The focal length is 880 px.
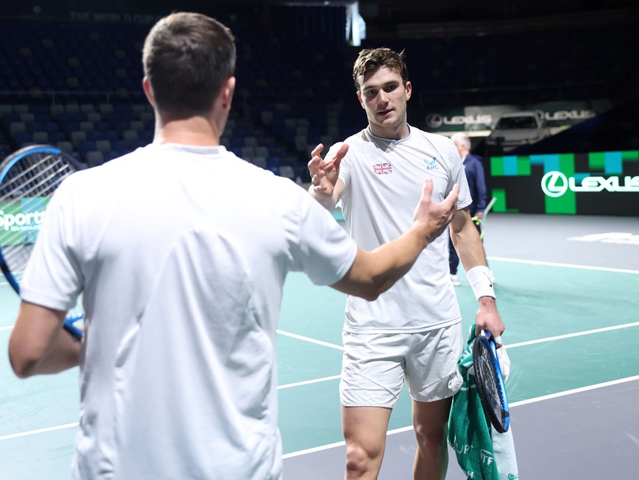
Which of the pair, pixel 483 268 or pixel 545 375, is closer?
pixel 483 268

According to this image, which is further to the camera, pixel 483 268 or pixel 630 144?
pixel 630 144

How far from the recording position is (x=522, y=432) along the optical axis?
490cm

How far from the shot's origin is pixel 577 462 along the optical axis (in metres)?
4.41

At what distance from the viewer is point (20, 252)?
239 cm

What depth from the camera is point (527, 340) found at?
7.38 m

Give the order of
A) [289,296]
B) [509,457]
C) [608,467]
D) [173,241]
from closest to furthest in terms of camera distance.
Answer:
1. [173,241]
2. [509,457]
3. [608,467]
4. [289,296]

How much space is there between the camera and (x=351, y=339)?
3.56 meters

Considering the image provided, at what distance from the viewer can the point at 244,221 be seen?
1.82 m

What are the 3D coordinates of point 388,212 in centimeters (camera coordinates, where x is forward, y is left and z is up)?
(356, -28, 11)

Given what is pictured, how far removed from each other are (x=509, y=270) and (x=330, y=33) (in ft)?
68.2

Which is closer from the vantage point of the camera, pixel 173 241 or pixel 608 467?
pixel 173 241

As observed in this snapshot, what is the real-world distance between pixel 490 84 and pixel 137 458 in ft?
90.8

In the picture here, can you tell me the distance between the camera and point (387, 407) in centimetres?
345

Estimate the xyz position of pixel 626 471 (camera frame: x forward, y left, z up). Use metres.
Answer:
(4.24, -1.47, -1.11)

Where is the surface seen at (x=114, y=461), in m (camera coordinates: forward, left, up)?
(1.79, 0.42, -0.45)

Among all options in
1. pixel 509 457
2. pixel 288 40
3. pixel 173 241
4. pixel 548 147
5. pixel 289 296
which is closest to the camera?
pixel 173 241

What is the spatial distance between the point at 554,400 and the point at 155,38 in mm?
4394

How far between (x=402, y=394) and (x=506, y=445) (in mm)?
2461

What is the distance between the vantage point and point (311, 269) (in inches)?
77.8

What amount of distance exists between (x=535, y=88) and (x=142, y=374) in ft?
87.4

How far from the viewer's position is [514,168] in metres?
21.0

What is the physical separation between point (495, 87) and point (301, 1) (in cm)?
721
